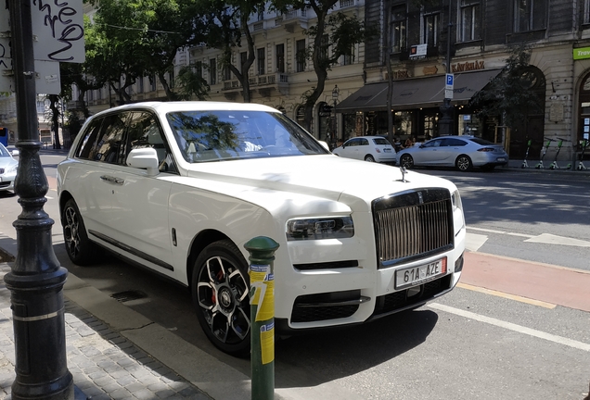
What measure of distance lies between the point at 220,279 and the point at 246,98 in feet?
89.2

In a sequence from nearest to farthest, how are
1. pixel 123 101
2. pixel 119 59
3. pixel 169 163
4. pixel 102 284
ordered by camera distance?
1. pixel 169 163
2. pixel 102 284
3. pixel 119 59
4. pixel 123 101

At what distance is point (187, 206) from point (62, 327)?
4.88 feet

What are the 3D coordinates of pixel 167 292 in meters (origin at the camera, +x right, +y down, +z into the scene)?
(-1.32, 0.96, 5.69)

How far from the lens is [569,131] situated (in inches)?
1011

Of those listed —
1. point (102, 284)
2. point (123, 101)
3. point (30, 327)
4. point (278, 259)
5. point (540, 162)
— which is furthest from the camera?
point (123, 101)

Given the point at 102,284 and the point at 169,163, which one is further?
the point at 102,284

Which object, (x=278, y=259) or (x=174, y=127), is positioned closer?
(x=278, y=259)

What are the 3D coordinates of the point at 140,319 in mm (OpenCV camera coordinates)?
(-1307, 1016, 4641)

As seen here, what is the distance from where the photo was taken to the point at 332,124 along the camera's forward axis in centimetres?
3681

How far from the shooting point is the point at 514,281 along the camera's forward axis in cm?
586

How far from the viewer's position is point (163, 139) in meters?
4.96

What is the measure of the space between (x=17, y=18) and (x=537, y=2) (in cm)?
2825

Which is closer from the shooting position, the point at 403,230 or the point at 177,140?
the point at 403,230

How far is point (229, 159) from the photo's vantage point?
4812 mm

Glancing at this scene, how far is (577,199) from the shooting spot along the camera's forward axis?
12.1m

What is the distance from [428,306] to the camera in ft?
16.8

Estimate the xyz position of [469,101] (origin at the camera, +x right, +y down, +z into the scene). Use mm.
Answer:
(8576, -4845, 26906)

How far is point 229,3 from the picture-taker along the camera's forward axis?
27.6 m

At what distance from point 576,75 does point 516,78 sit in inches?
135

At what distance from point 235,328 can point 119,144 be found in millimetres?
2814

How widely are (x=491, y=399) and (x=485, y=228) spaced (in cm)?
585

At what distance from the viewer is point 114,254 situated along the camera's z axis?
5.76m
